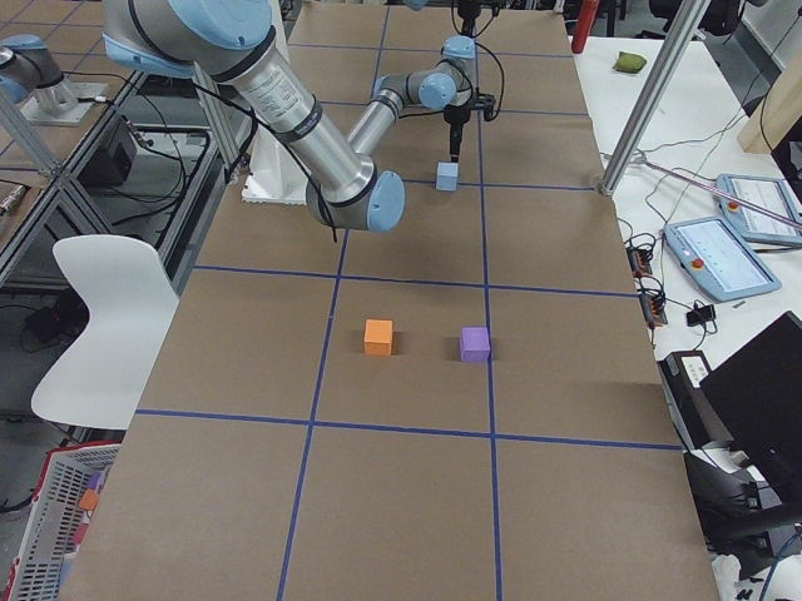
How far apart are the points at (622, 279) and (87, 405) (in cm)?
163.5
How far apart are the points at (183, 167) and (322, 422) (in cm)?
204.2
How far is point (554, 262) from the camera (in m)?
1.282
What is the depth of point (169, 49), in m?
0.623
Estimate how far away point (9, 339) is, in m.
1.957
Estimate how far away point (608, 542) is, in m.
0.885
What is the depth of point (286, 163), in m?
1.370
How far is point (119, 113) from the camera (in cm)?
179.0
